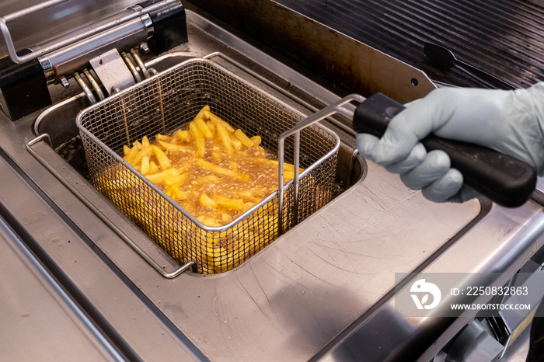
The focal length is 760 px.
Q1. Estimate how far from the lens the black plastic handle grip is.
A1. 59.2 centimeters

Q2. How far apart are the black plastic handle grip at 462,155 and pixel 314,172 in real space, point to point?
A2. 21.6 centimeters

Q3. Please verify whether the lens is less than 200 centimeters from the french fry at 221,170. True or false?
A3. true

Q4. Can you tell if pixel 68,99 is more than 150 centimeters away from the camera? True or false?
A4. false

